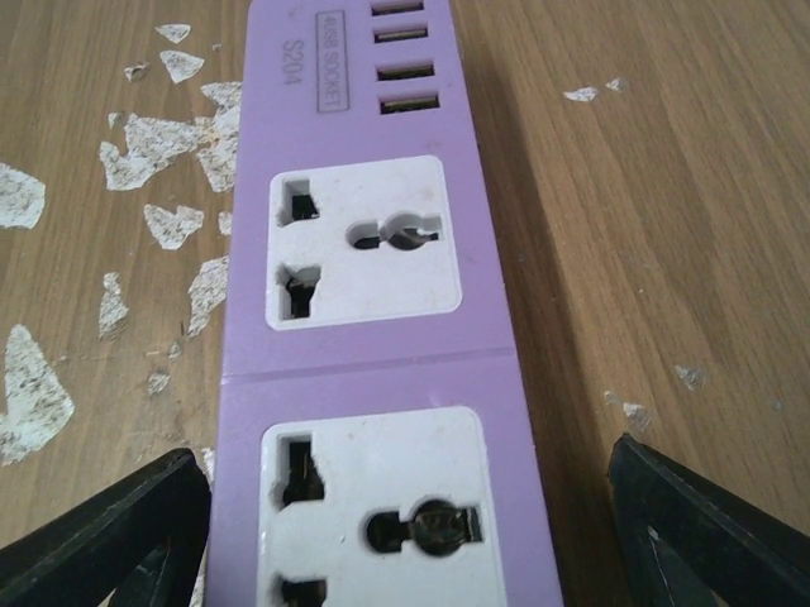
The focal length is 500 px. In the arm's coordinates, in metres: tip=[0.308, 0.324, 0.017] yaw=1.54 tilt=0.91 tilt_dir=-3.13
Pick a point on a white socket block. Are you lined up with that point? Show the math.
White socket block: pixel (386, 462)
Where the gripper would land if lowered vertically: (409, 475)
Gap right in the image: about -0.002 m
Gap up in the image: about 0.000 m
Image right, in the arm's axes = (cos(yaw), sin(yaw)) = (cos(1.54), sin(1.54)) = (0.031, 1.000)
Image up, in the arm's axes = (-sin(yaw), cos(yaw)) = (-1.000, 0.031)
Move = gap right * image right + gap up * image up = -0.002 * (0.031, 1.000) + 0.000 * (-1.000, 0.031) = (0.000, -0.002) m
Goal = tip + move = (0.308, 0.324) + (0.000, -0.002) = (0.308, 0.322) m
Length of the move = sqrt(0.000^2 + (-0.002)^2) = 0.002 m
Lined up (within 0.02 m)? 0.002 < 0.02, so yes
